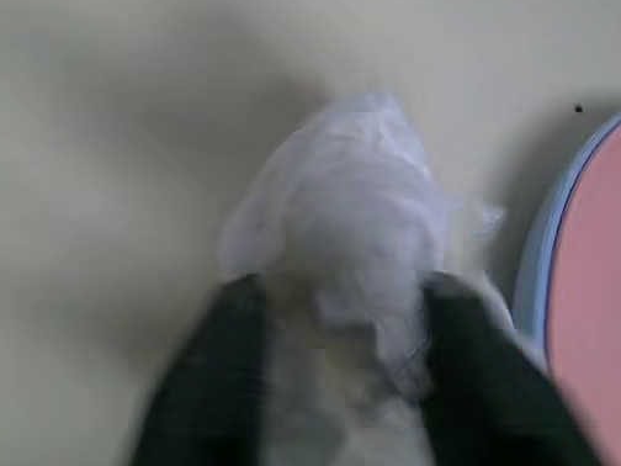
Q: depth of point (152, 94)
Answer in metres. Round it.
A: Close to 0.13 metres.
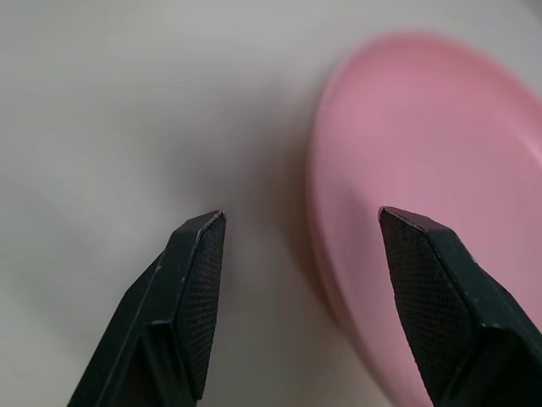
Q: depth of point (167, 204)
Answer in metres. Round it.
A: Close to 0.11 metres.
